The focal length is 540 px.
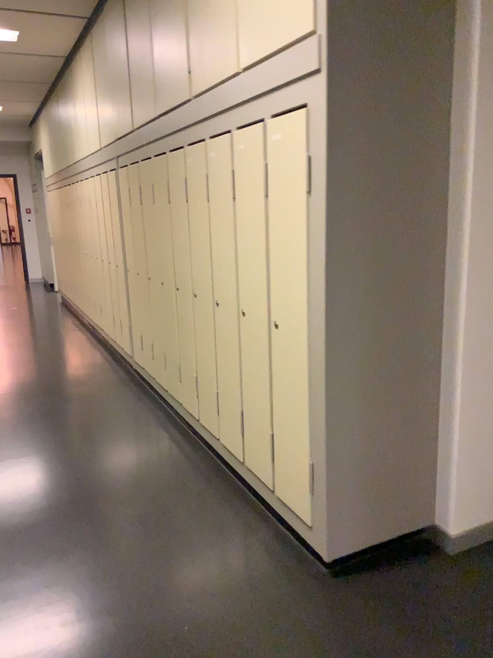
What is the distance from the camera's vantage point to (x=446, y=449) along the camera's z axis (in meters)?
2.19

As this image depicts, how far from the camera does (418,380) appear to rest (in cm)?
214

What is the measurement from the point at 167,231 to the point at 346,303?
5.83 ft

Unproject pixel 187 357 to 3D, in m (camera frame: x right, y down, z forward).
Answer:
(-0.36, 0.22, 3.34)

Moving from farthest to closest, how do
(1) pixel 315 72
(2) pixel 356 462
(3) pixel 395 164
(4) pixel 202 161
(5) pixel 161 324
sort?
(5) pixel 161 324
(4) pixel 202 161
(2) pixel 356 462
(3) pixel 395 164
(1) pixel 315 72

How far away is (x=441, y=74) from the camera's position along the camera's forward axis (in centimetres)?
191

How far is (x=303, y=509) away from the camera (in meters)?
2.24

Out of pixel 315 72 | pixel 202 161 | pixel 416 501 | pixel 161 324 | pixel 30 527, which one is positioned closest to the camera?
pixel 315 72

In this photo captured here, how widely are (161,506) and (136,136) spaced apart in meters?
2.40

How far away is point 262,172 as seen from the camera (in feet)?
7.15

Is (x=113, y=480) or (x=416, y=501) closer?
(x=416, y=501)

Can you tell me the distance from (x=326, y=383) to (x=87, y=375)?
3.33 metres

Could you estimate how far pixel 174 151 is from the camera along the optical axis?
3.17m

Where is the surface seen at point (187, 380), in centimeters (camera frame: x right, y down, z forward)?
(-36, 37, 339)

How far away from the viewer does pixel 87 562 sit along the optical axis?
2.25 m

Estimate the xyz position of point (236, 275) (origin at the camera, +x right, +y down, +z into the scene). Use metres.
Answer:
(-0.04, -0.22, 2.53)

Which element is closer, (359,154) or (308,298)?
(359,154)

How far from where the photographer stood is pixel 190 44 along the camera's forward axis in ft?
8.89

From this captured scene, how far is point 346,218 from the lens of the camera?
187 cm

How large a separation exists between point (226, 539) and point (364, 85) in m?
1.90

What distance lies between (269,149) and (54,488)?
2.05 metres

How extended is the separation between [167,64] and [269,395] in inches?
77.5
